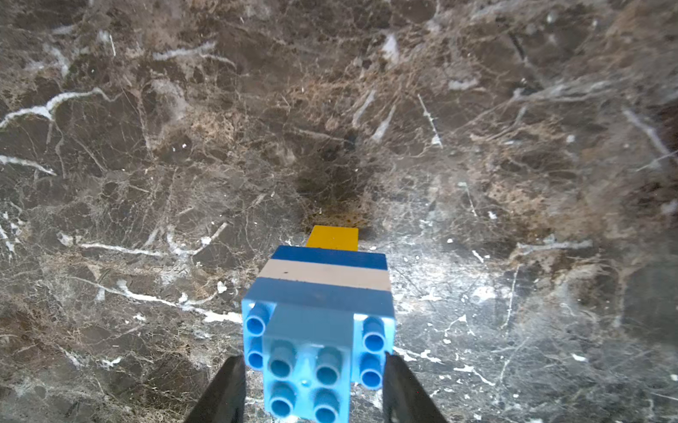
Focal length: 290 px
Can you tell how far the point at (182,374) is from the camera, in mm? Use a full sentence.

The point at (182,374) is at a depth of 264 millimetres.

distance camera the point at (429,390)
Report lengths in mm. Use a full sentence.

The z-distance from the camera to the point at (429,390) is 238 millimetres.

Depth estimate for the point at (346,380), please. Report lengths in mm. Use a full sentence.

From the viewpoint of this photo, the point at (346,380) is 102 millimetres away.

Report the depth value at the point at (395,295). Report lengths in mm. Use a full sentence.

In this image, the depth of the point at (395,295) is roughly 219 millimetres.

